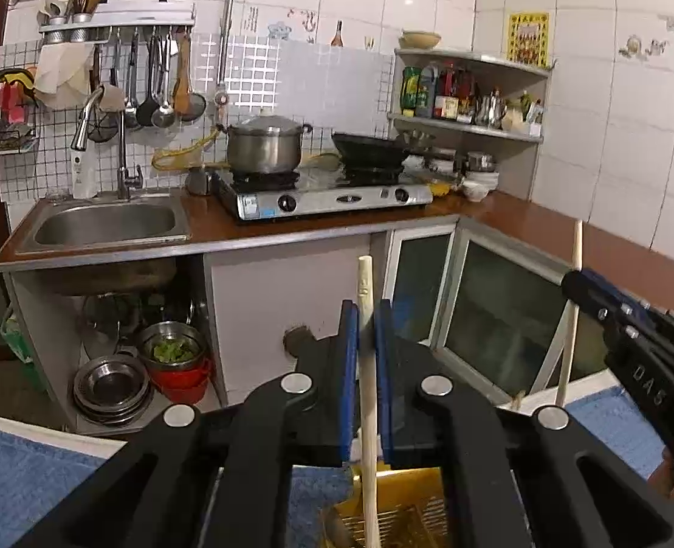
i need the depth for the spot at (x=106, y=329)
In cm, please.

Around 126.0cm

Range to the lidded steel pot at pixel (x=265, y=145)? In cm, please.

Around 108.1cm

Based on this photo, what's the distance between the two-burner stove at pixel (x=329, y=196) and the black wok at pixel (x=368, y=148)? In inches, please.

Around 10.8in

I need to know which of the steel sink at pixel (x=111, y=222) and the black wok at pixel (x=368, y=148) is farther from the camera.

The black wok

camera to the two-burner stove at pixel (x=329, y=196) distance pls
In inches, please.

Around 44.8in

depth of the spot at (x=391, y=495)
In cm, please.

Around 23.8cm

